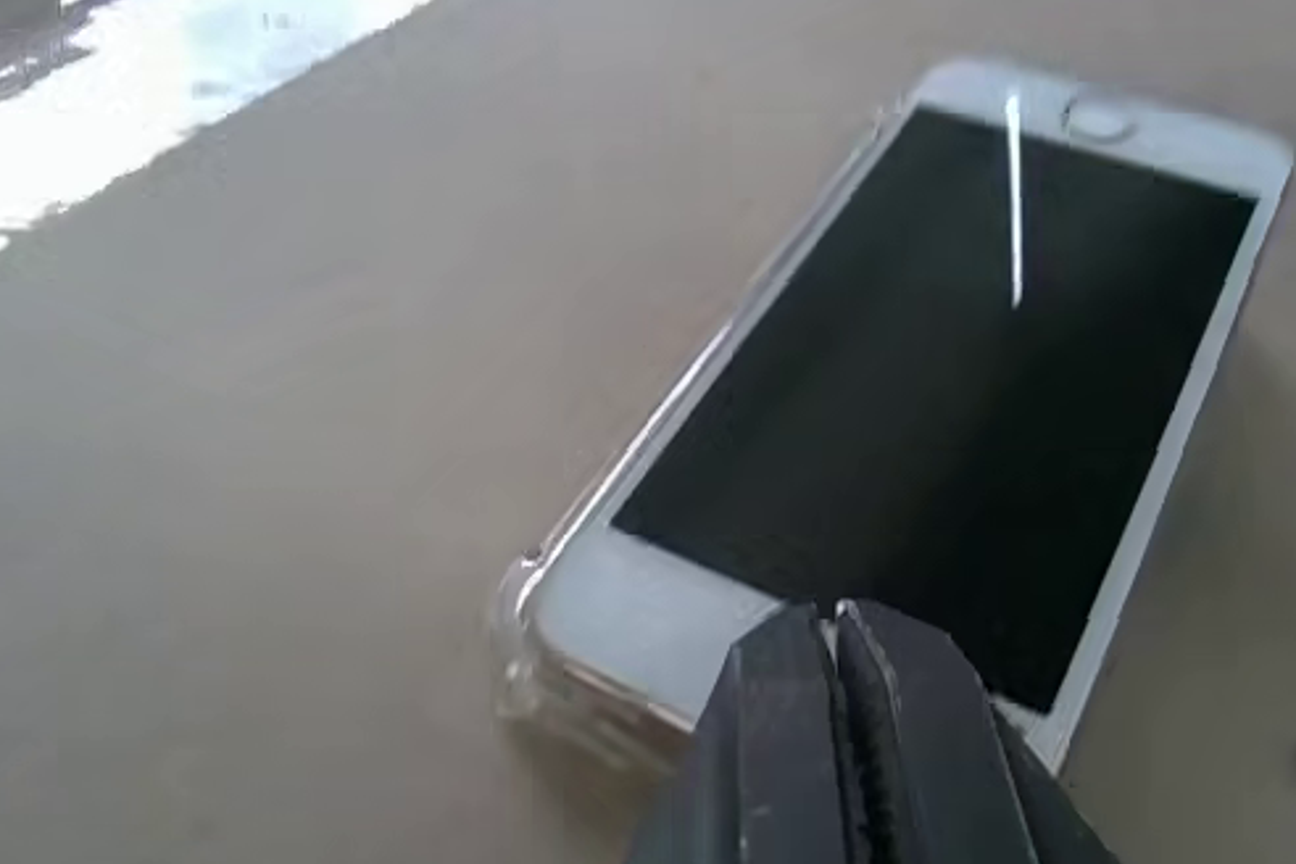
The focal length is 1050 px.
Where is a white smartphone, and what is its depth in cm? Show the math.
Pixel: (933, 425)
Endpoints: (724, 330), (1159, 504)
Apparent span = √((1159 - 724)² + (504 - 330)²) = 469 px
Physical span ≈ 5.8 cm
Distance = focal length × physical span / apparent span = 1050 × 5.8 / 469 = 13.0 cm
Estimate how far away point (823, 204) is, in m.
0.14
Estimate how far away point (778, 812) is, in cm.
6.6
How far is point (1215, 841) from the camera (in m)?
0.11
